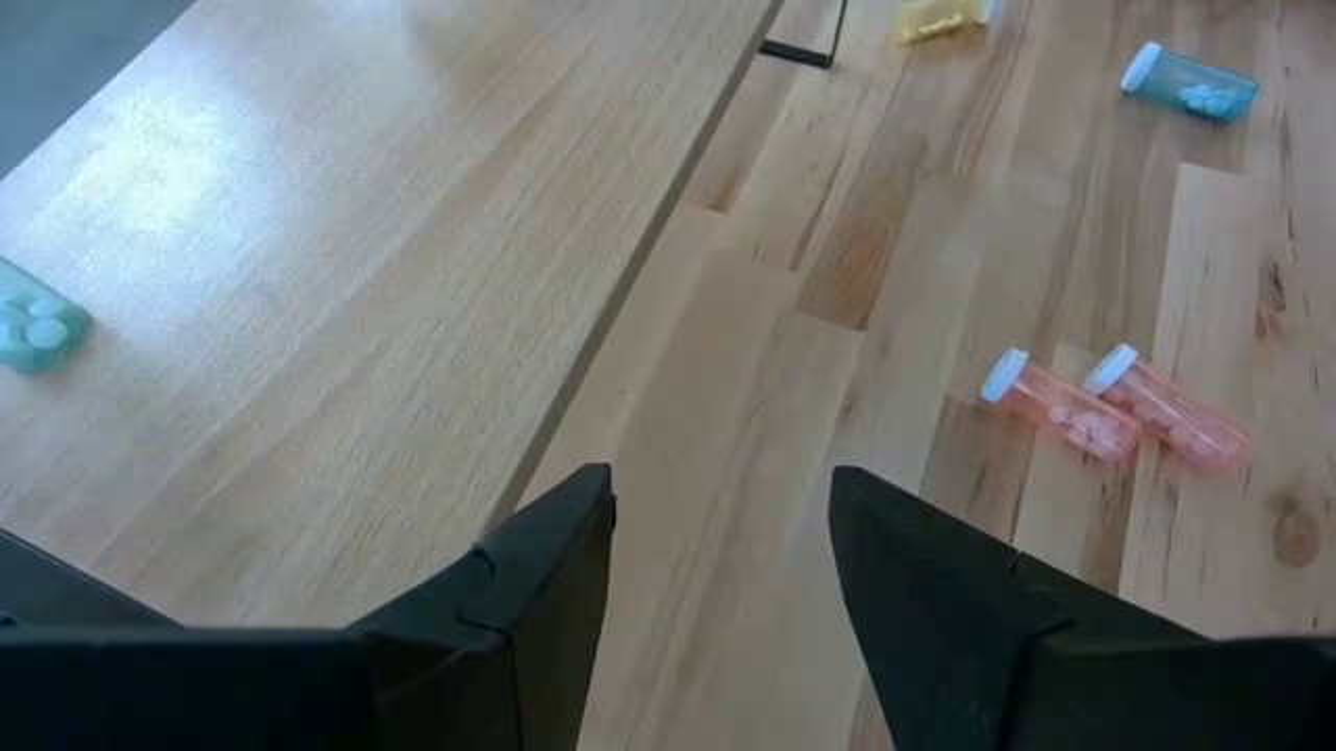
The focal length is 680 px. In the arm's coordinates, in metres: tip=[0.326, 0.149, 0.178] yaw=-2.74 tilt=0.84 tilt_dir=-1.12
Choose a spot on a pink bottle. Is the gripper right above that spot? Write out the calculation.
Pink bottle: pixel (1023, 386)
Spot straight below the gripper: (723, 643)
Gap right in the picture ~ 0.145 m
Gap up in the picture ~ 0.112 m
Picture right, in the arm's axes = (cos(yaw), sin(yaw)) = (cos(-2.74), sin(-2.74)) = (-0.920, -0.391)
Picture up, in the arm's axes = (-sin(yaw), cos(yaw)) = (0.391, -0.920)
Move = gap right * picture right + gap up * picture up = 0.145 * (-0.920, -0.391) + 0.112 * (0.391, -0.920) = (-0.090, -0.160) m
Goal = tip + move = (0.326, 0.149) + (-0.090, -0.160) = (0.236, -0.011) m
Distance to move = sqrt((-0.090)**2 + (-0.160)**2) = 0.184 m
Lined up (within 0.02 m)? 0.184 >= 0.02, so no
